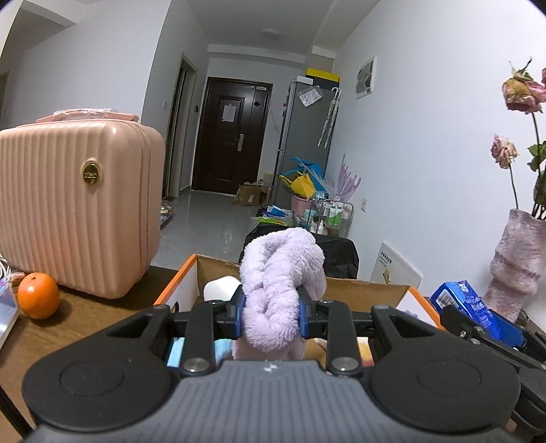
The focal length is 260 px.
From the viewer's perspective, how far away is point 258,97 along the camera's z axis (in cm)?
410.0

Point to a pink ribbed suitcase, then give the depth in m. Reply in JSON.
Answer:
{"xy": [75, 208], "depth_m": 0.234}

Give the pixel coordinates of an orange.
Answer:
[38,294]

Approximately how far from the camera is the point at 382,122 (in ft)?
4.887

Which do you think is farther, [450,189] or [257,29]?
[257,29]

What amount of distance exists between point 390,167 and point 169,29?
101.65 inches

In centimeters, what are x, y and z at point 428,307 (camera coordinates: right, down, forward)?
(21.0, 10.6, 28.4)

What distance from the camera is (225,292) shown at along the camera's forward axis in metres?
0.287

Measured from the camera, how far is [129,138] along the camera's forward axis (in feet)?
0.771

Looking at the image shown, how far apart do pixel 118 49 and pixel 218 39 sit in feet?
6.751

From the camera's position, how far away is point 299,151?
2.722 meters

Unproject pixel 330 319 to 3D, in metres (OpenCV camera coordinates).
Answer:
(0.022, 0.034, 0.090)

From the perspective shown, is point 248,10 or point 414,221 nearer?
point 414,221

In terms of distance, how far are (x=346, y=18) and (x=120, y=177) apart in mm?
2881

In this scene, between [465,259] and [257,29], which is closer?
[465,259]

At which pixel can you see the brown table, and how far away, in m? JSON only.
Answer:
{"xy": [85, 323], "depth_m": 0.236}

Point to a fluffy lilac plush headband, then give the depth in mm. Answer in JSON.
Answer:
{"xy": [282, 283], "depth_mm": 129}

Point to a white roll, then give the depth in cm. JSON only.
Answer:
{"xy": [220, 288], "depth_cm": 29.5}

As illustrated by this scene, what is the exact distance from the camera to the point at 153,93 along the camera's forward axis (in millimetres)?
2181

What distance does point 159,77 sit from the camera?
218.9 centimetres

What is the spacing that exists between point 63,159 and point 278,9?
10.489 ft

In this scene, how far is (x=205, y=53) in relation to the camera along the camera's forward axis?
11.201 ft
